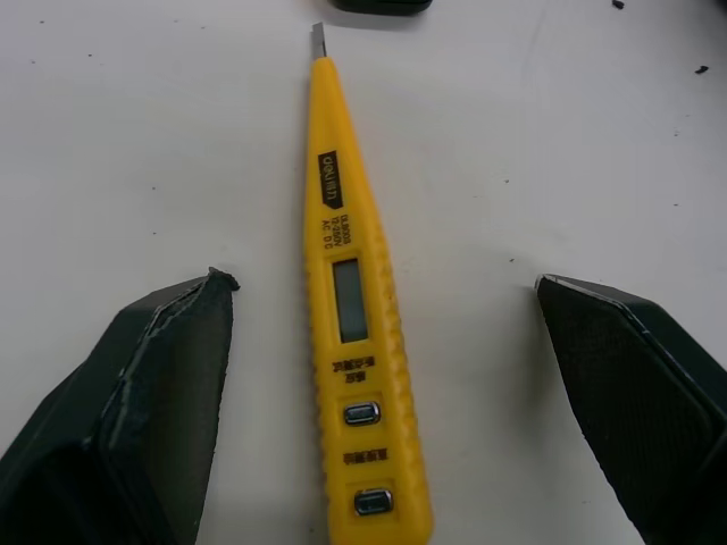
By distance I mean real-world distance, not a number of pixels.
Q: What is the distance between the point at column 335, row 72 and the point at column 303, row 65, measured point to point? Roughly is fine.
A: 1 centimeter
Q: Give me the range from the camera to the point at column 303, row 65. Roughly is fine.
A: 12 centimeters
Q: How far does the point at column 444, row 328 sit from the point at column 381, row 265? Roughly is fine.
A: 2 centimeters
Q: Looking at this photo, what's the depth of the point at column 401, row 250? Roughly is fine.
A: 10 centimeters
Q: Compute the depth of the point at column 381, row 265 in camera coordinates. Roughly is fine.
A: 10 centimeters
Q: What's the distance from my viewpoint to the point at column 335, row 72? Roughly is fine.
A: 12 centimeters
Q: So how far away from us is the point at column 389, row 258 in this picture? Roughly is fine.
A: 10 centimeters
